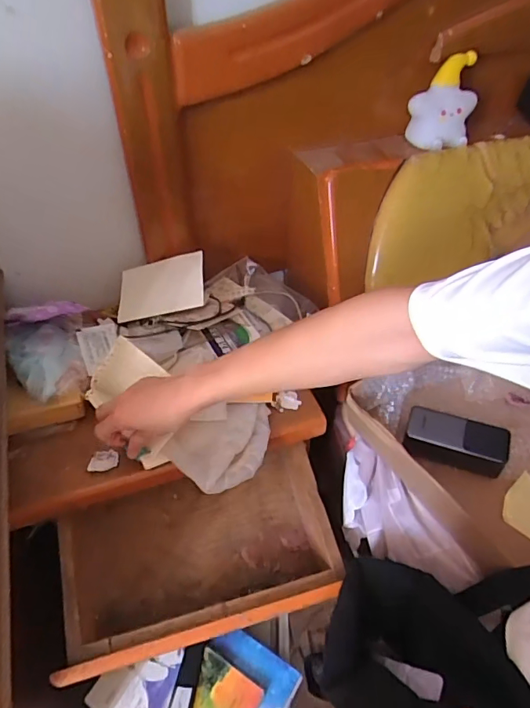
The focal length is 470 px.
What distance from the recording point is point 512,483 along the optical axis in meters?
0.649

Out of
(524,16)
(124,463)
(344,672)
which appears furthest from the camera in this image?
(524,16)

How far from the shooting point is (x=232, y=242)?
85.1 centimetres

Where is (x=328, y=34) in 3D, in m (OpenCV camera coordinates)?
(0.090, -0.448, 0.665)

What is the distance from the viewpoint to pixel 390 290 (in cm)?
39.3

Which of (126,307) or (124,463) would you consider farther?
(126,307)

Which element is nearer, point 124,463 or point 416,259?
point 124,463

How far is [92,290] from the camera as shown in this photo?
0.812m

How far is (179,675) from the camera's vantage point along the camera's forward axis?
67.5 cm

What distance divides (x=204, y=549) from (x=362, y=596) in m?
0.261

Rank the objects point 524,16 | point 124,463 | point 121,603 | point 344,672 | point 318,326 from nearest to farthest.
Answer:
1. point 318,326
2. point 344,672
3. point 124,463
4. point 121,603
5. point 524,16

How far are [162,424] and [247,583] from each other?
0.323 meters

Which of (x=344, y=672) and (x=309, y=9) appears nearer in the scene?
(x=344, y=672)

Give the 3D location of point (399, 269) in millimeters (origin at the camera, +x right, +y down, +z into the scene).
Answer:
(212, -133, 748)

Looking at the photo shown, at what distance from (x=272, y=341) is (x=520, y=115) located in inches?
29.20

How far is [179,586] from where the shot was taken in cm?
67.7

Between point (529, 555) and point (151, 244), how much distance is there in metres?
0.712

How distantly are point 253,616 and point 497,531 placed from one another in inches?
12.81

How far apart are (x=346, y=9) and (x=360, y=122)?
200 mm

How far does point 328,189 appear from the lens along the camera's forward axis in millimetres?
685

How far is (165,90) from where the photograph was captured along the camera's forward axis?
2.052ft

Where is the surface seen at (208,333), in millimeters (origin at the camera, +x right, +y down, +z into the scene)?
(-81, -29, 686)

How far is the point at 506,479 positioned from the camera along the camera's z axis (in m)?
0.652
